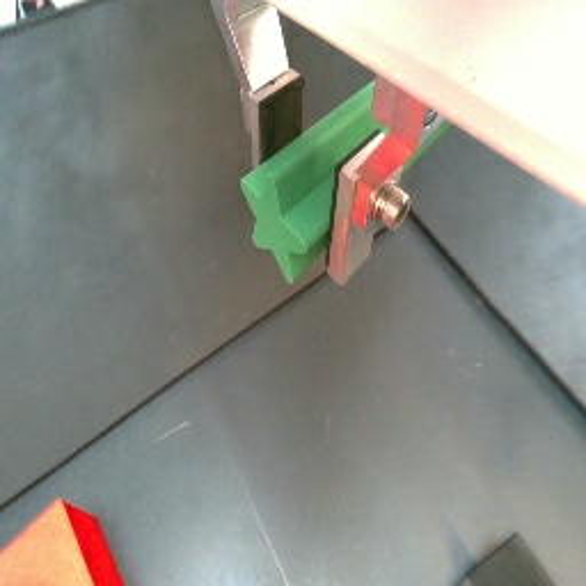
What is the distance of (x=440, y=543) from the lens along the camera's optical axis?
251 mm

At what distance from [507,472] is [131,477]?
28.6 centimetres

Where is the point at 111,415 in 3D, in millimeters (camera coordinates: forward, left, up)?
(275, 135, -69)

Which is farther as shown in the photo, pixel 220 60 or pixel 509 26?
pixel 220 60

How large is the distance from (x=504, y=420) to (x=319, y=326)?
6.39 inches

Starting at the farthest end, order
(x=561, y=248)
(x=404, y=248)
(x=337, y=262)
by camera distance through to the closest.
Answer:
(x=404, y=248)
(x=561, y=248)
(x=337, y=262)

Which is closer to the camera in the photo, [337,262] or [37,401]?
[337,262]

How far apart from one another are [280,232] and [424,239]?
10.78 inches

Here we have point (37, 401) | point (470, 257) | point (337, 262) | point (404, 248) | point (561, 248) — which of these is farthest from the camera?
point (404, 248)

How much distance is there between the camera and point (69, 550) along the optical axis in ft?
0.67

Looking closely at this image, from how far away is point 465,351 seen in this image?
316 mm

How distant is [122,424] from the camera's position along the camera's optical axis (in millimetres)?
284

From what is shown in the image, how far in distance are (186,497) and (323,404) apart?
118 mm

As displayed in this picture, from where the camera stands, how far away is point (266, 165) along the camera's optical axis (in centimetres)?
13.6

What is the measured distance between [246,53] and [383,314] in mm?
239

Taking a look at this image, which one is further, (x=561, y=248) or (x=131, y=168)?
(x=561, y=248)

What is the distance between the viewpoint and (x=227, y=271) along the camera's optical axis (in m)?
0.30

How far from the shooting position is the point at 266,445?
0.915ft

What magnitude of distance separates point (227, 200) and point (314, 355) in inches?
4.84

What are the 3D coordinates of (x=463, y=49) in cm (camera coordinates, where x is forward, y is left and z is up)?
(6.3, -3.2, 3.3)

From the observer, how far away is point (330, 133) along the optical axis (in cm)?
14.4

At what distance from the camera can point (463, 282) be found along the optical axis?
0.35 metres

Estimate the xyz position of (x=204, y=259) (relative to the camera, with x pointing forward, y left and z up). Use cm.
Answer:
(29.0, 6.6, 2.2)
